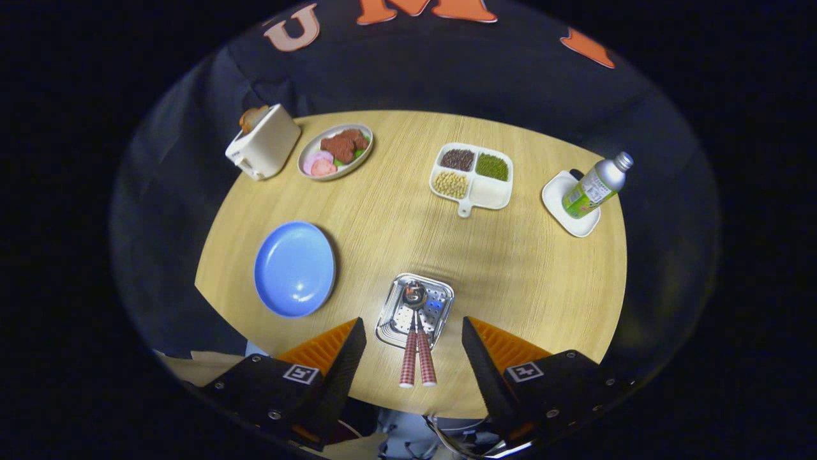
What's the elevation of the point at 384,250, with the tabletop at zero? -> It's 0 millimeters up.
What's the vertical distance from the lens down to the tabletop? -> It's 326 millimeters up.
